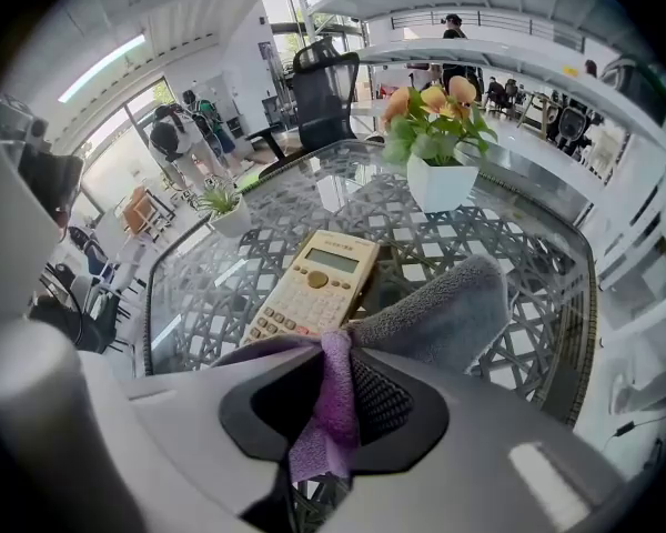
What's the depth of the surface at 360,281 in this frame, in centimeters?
14.0 cm
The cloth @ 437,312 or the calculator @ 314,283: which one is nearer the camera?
The cloth
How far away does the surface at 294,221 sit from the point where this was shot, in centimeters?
25.6 cm
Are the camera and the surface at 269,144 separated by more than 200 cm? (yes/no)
No
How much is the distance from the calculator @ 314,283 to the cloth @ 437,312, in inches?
4.0 in
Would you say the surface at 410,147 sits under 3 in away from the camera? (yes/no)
No
